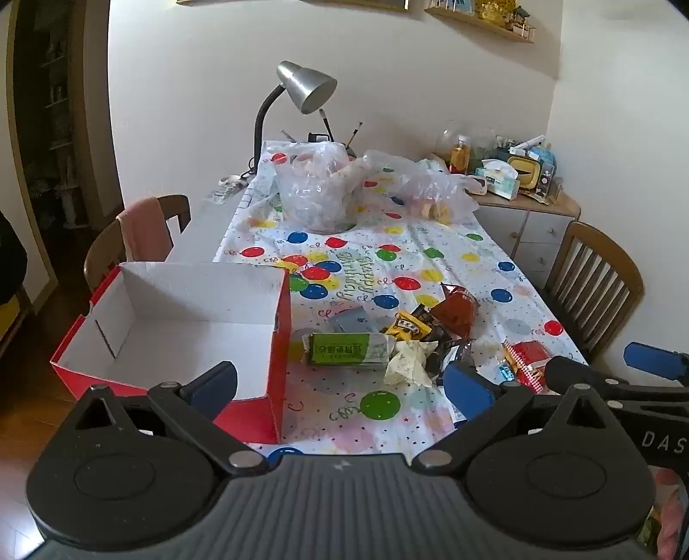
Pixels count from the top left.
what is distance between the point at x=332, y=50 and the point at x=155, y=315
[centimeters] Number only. 98.2
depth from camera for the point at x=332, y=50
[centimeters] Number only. 87.8
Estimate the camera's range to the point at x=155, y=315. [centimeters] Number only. 45.9
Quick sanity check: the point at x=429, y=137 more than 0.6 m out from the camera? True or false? true
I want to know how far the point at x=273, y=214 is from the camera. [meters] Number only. 0.785
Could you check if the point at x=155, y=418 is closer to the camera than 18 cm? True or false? true
